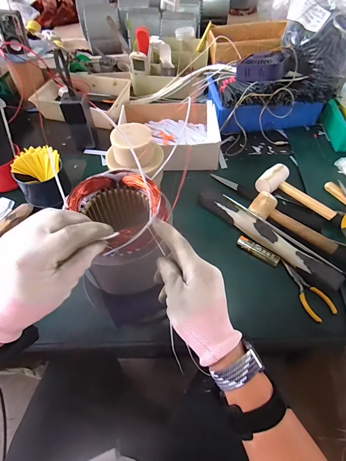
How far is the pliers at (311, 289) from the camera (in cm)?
49.1
